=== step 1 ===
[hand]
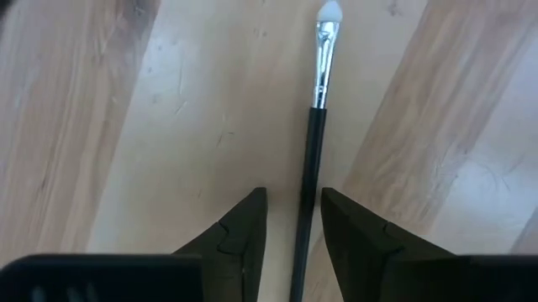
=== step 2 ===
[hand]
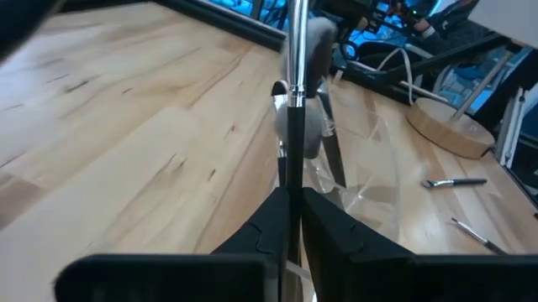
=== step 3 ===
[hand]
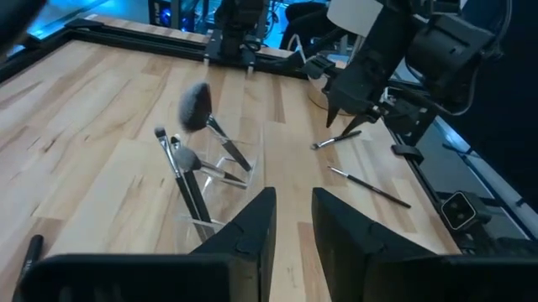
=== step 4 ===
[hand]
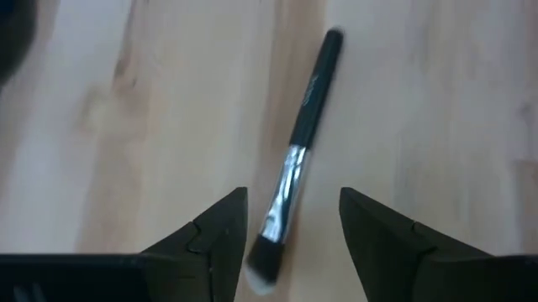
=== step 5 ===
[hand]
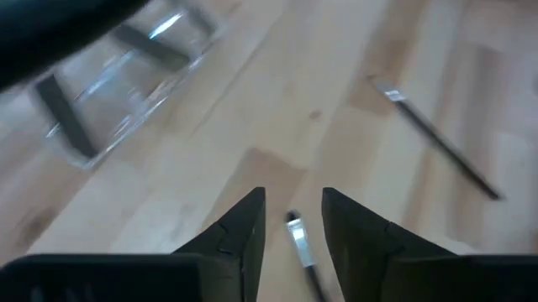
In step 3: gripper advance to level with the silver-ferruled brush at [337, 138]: 16.3 inches
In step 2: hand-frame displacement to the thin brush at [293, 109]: left: 0.1 inches / up: 1.4 inches / forward: 0.1 inches
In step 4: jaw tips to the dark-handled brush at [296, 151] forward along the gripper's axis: 1.5 inches
